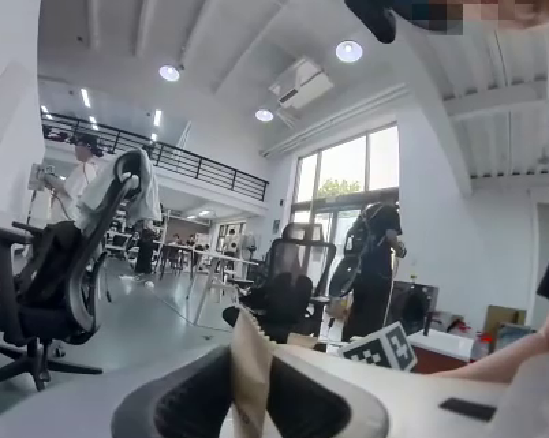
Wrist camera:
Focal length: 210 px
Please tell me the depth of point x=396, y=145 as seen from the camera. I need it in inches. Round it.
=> 165
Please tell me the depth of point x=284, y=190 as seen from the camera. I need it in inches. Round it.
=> 244
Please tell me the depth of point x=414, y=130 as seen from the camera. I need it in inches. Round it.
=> 148
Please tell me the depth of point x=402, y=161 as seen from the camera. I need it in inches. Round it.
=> 153
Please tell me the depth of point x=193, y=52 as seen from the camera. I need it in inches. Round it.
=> 177
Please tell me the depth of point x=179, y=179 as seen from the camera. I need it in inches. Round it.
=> 212
